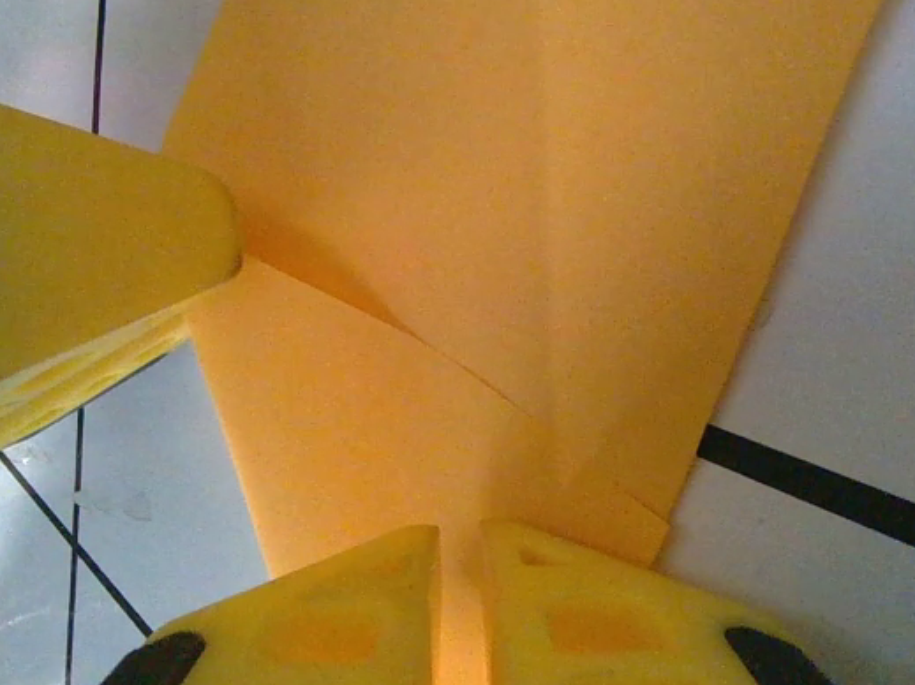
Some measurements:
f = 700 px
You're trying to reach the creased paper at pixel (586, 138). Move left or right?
Right.

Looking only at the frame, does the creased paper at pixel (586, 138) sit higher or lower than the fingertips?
Higher.

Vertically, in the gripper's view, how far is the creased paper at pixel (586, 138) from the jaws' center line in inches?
2.1 inches up.

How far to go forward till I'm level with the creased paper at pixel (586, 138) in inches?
0.6 inches.

